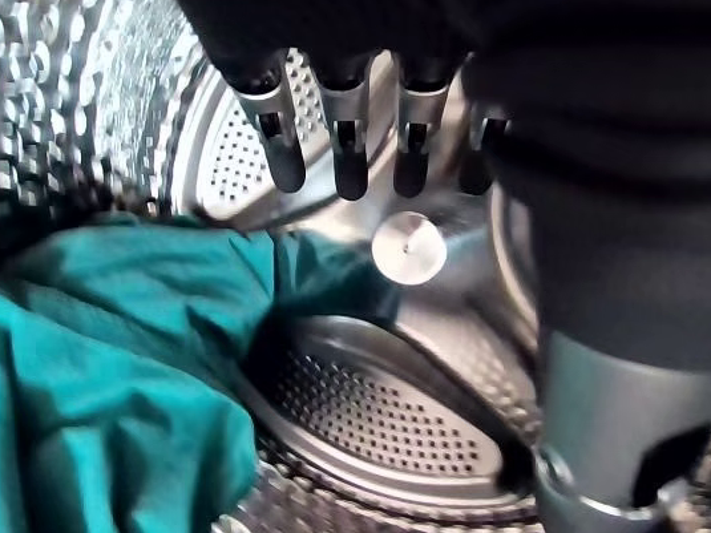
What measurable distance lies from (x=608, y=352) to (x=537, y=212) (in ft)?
0.091

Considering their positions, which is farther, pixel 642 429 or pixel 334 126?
pixel 334 126

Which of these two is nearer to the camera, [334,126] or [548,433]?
[548,433]

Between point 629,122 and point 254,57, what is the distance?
0.083 meters

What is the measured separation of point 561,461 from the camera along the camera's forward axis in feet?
0.289

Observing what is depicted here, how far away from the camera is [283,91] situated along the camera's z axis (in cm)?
13.5

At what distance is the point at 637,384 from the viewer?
2.69 inches

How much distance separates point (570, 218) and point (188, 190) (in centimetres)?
47.2

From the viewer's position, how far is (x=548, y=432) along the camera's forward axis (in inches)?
3.52

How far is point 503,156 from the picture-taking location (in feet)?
0.223

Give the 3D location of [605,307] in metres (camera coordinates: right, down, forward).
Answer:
(0.041, 0.007, 0.066)

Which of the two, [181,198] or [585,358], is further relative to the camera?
[181,198]

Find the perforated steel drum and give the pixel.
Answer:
[390, 414]

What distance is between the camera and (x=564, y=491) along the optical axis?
89 mm

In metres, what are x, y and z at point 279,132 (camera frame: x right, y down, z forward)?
(-0.026, -0.047, 0.148)

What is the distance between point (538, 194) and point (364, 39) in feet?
0.143

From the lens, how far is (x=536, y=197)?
0.212ft

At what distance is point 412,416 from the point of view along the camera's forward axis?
440mm
